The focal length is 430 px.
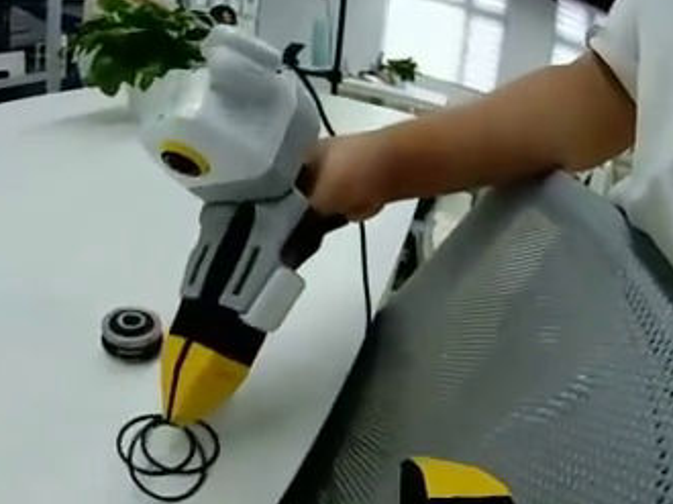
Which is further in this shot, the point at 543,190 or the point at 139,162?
the point at 139,162

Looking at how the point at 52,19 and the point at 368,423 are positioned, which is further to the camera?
the point at 52,19

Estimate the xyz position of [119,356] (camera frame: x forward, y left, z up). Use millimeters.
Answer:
(254, 141, -70)

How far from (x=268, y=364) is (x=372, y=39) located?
18.837 feet

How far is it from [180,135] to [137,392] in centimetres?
16.1

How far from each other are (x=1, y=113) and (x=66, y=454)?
3.516ft

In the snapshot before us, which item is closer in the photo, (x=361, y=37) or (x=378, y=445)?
(x=378, y=445)

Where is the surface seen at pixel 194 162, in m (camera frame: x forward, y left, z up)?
(0.198, 0.067, 0.044)

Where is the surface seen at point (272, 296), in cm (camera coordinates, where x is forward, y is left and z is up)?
(20.1, 3.0, -2.1)

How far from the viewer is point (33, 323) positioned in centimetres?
25.8

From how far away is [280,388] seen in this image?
0.277m

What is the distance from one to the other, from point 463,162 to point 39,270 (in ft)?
1.178

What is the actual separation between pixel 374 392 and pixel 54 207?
410 millimetres

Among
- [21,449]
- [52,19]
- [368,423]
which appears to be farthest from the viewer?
[52,19]

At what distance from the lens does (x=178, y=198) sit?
1.681ft

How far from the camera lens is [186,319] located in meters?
0.223

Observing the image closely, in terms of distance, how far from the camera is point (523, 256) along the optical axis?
26.5 centimetres

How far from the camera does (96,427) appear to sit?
20.5 centimetres

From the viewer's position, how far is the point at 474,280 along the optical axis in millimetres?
301

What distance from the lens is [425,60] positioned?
5238 millimetres

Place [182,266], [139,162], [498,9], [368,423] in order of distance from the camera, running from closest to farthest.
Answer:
[368,423]
[182,266]
[139,162]
[498,9]

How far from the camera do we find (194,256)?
24.3cm

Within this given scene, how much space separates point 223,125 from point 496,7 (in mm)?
6006
